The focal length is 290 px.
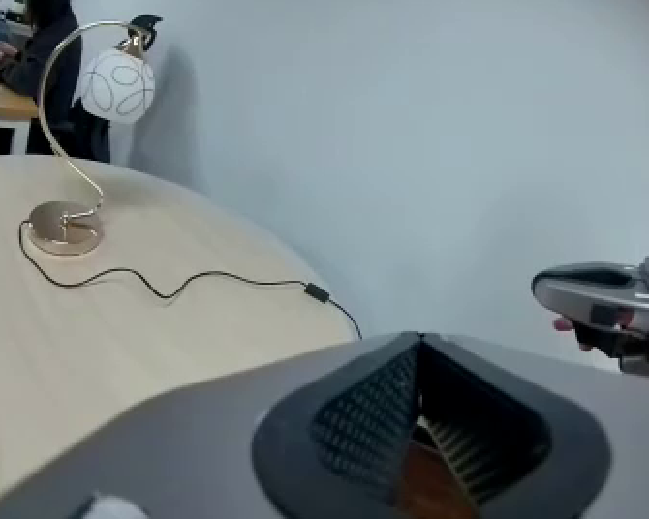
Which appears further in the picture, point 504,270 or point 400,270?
point 400,270

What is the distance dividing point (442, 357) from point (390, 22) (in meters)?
1.198

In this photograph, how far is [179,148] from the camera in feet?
4.709

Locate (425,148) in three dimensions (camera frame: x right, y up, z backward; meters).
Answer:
(0.341, 0.386, -0.924)

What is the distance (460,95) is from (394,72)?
0.861 ft

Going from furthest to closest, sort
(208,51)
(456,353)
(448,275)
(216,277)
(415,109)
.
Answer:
(208,51)
(448,275)
(415,109)
(216,277)
(456,353)

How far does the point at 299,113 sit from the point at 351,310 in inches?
32.52

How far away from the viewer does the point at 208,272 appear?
2.161 feet

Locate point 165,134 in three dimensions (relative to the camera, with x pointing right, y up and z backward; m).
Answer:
(-0.877, 0.613, -1.466)

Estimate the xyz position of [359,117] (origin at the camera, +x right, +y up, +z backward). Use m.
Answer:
(0.110, 0.524, -0.999)

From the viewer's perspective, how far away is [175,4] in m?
1.290

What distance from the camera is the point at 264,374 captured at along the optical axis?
0.301ft

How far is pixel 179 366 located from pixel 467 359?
461 millimetres

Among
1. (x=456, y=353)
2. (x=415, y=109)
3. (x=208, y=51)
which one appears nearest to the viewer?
(x=456, y=353)

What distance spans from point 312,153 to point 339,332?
734 millimetres

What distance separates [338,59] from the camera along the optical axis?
38.42 inches

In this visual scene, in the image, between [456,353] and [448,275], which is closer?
[456,353]

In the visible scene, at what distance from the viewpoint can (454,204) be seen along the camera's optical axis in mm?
931

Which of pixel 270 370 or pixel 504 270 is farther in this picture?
pixel 504 270

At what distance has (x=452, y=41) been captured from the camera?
77.5cm

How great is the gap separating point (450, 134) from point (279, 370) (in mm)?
1003

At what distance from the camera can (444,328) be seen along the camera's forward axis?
106.9 cm

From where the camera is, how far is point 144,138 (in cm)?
155.5
